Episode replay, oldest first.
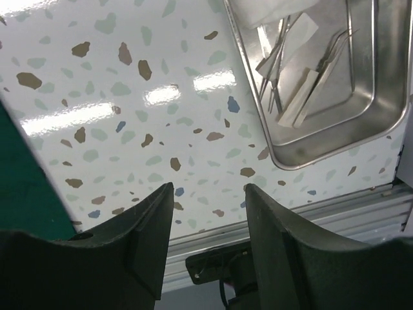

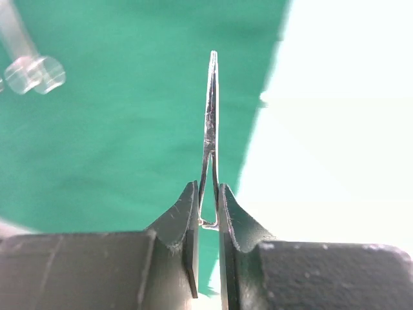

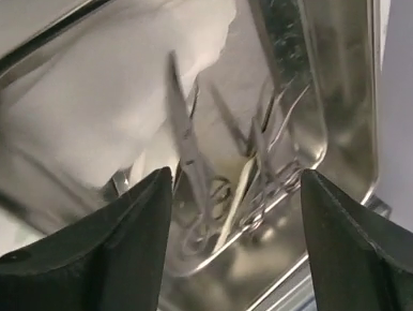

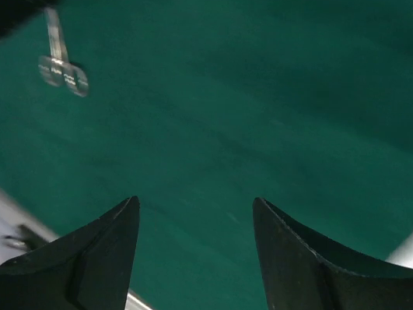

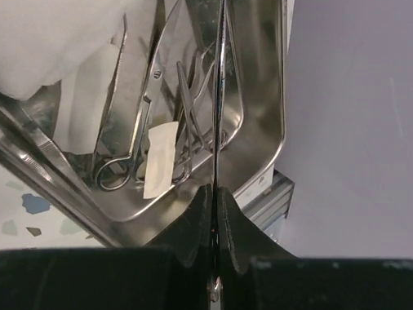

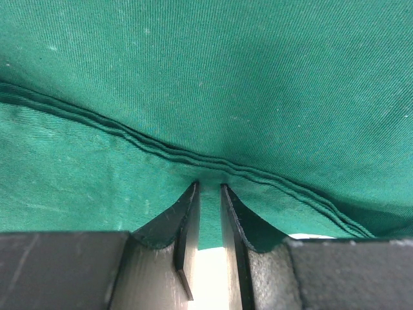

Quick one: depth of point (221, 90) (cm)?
10.1
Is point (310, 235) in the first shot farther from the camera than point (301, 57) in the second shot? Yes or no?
no
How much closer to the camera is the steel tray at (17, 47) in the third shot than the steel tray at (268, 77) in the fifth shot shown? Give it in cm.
12.7
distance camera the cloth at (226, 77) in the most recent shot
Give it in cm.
9.7
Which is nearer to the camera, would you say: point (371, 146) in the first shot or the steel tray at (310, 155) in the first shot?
steel tray at (310, 155) in the first shot
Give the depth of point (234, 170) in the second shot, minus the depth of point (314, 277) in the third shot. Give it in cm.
11.6
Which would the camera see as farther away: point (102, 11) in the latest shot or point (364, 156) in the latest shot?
point (364, 156) in the latest shot
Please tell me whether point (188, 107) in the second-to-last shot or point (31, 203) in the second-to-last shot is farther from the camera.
point (188, 107) in the second-to-last shot
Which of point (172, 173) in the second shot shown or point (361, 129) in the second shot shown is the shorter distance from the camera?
point (361, 129) in the second shot shown
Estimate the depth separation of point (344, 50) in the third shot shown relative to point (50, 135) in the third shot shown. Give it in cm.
6.2
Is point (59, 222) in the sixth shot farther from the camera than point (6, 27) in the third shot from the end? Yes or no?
no
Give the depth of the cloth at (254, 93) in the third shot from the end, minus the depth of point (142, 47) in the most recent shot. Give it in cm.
11.1
